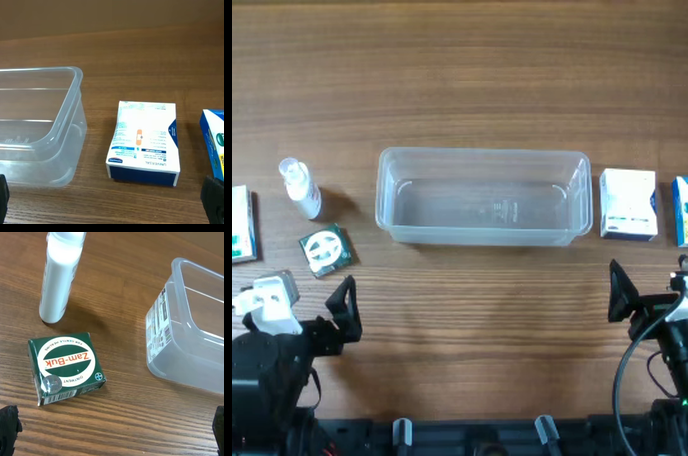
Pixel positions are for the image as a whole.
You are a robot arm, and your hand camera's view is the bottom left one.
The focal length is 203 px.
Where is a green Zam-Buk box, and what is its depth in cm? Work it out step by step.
Position in the image: (66, 366)
Edge pixels: (32, 373), (98, 360)
Apparent size = √((98 - 32)² + (373 - 360)²) = 67 px
Physical size ≈ 6.2 cm
Depth = focal length · physical size / apparent size = 203 · 6.2 / 67 = 18.8 cm
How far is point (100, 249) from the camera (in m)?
0.385
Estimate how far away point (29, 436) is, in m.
0.173
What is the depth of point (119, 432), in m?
0.204
